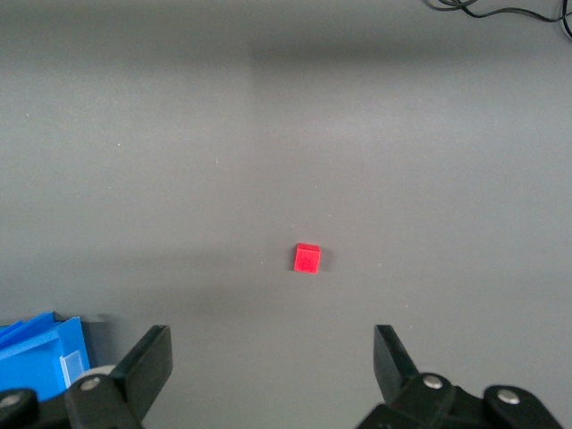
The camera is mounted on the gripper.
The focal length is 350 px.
To grasp the red cube, the gripper must open about 38 mm.
Measured from the camera, the red cube is 529 mm away.
